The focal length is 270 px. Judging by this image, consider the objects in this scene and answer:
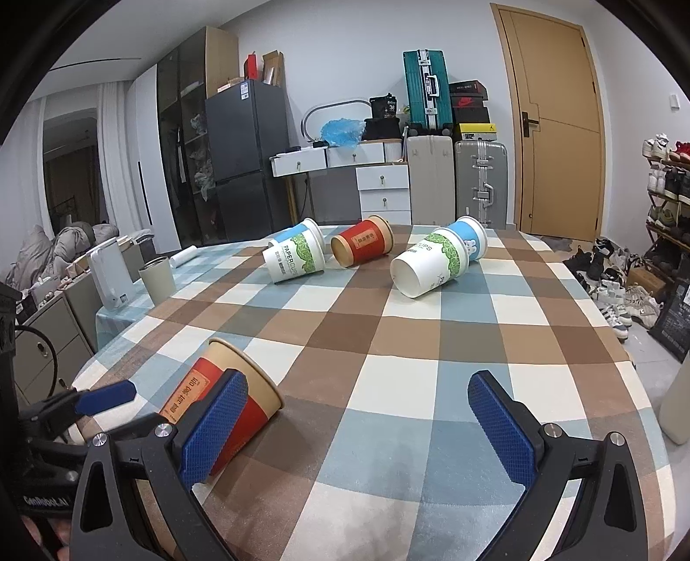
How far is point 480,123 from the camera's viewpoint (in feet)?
4.93

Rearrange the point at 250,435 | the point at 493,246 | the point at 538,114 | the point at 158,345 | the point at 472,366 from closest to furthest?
the point at 250,435
the point at 472,366
the point at 158,345
the point at 493,246
the point at 538,114

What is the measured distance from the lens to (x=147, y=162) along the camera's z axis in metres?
2.62

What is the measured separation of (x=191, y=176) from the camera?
2.57 meters

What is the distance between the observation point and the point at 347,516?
0.11 metres

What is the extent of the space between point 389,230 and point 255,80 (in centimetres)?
233.1

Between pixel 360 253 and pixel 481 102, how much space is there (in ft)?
6.27

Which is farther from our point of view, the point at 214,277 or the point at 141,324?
the point at 214,277

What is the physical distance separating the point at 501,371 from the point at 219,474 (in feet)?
0.82

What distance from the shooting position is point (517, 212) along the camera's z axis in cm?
196.8

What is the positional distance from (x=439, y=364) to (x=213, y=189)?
298.1 centimetres

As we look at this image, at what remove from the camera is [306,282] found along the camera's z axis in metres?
0.43

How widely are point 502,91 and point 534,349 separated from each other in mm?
2620

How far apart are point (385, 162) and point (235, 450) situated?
188.0 centimetres

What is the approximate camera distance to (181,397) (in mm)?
144

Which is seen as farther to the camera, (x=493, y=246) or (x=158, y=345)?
(x=493, y=246)

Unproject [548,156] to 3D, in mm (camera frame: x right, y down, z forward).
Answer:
(1802, -1162, 1693)

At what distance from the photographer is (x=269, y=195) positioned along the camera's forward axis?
2201 millimetres

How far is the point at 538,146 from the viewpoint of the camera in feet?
5.58

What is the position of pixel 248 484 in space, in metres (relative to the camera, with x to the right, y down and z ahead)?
(-0.069, 0.138, 0.136)

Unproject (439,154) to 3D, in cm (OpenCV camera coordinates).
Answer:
(60.4, -83.8, 153.8)

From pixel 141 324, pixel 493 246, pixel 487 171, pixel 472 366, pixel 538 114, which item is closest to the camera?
pixel 472 366
